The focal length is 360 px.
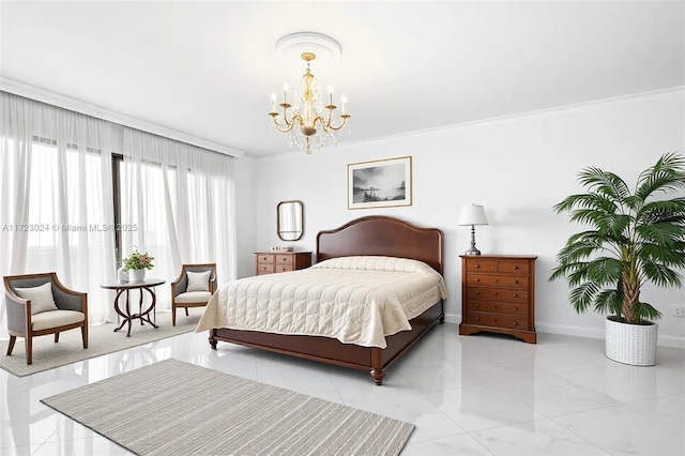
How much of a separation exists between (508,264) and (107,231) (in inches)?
189

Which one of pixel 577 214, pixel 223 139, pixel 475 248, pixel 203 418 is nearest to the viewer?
pixel 203 418

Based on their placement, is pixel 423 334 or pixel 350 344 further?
pixel 423 334

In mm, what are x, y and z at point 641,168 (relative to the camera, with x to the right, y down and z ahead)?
(3167, -629, 3816)

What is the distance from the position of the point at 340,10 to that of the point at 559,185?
3.26 metres

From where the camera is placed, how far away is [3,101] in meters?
3.60

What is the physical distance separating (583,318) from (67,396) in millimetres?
4911

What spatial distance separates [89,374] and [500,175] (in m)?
4.73

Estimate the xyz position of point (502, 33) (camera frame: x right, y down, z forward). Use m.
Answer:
(1.17, -1.42, 2.63)

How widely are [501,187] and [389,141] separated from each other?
171 centimetres

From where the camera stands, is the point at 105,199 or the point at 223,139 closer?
the point at 105,199

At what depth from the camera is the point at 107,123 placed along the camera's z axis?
4.52 metres

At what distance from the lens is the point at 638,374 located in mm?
2965

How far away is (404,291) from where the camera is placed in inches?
128

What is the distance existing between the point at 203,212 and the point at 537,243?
4.78 meters

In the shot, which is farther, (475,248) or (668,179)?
(475,248)

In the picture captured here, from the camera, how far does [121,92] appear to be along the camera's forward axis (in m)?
3.70

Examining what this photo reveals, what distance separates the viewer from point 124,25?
2.51 m

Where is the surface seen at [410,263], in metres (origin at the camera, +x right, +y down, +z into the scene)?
(0.87, 0.46, 4.60)

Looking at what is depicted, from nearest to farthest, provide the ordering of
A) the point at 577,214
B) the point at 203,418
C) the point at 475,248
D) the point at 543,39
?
1. the point at 203,418
2. the point at 543,39
3. the point at 577,214
4. the point at 475,248

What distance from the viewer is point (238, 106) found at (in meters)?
4.11

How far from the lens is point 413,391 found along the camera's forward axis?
8.71 ft

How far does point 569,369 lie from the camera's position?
307 centimetres
